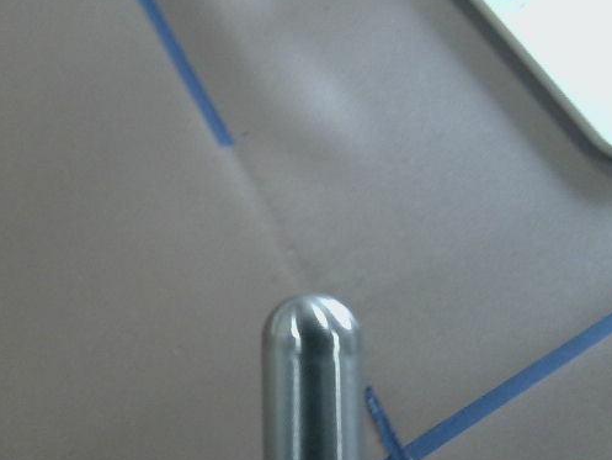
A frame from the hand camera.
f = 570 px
is the point at (608, 347) more distant from the lens than the point at (386, 73)
(yes/no)
Answer: No
Say whether the point at (432, 160) sits closer to the lens than the point at (72, 303) does. (yes/no)
Answer: No
Depth of the point at (272, 148) from the viewer? (Unit: centimeters)
Answer: Approximately 36.2 centimetres
Which is the closer of the two, the point at (166, 93) or the point at (133, 279)?
Answer: The point at (133, 279)
So how far is the point at (432, 160) from the point at (133, 279)? (Unit: centimeters)
Answer: Approximately 20.7 centimetres
